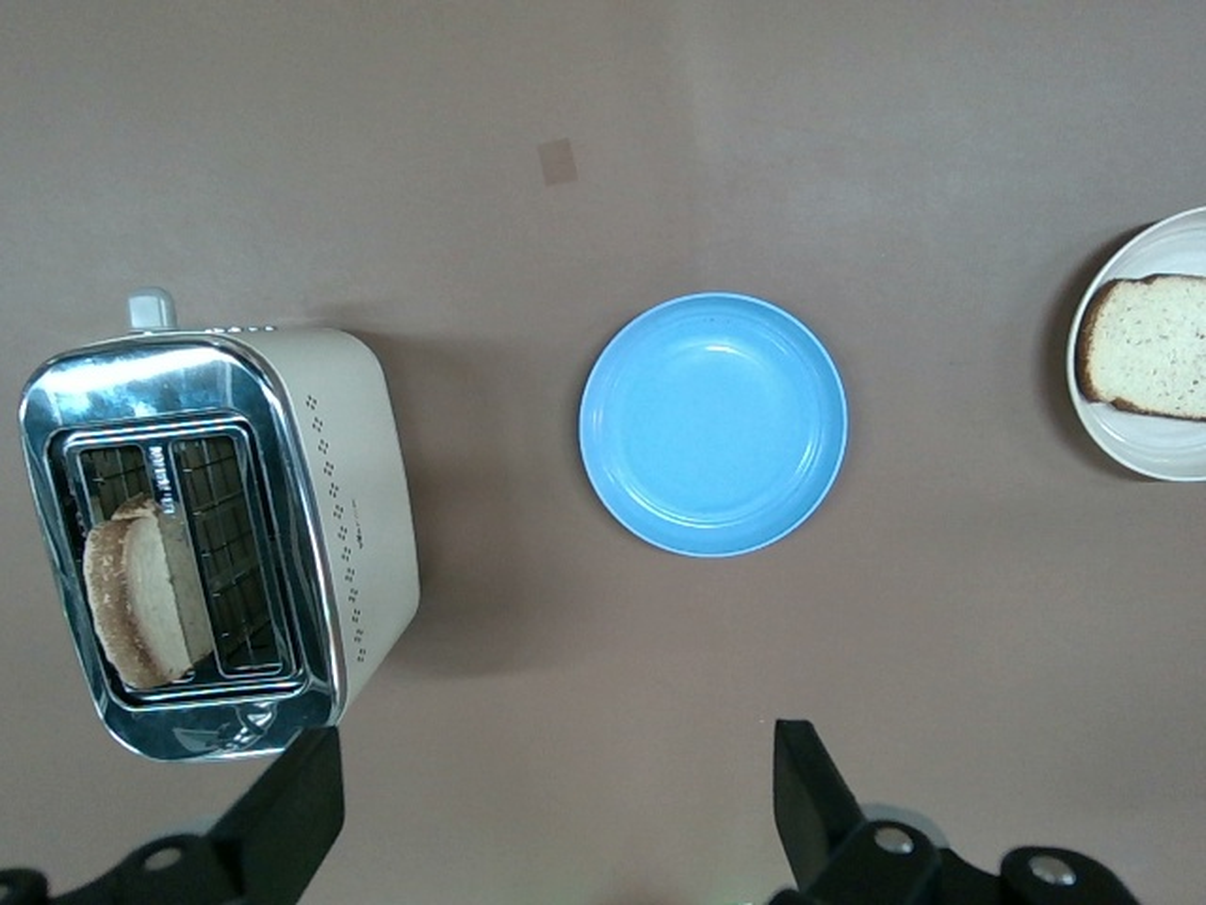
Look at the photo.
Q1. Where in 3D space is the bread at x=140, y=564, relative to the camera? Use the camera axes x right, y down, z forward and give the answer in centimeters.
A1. (-24.5, 5.5, 37.9)

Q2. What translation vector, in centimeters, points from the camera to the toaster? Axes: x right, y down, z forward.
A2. (-18.9, -1.5, 39.0)

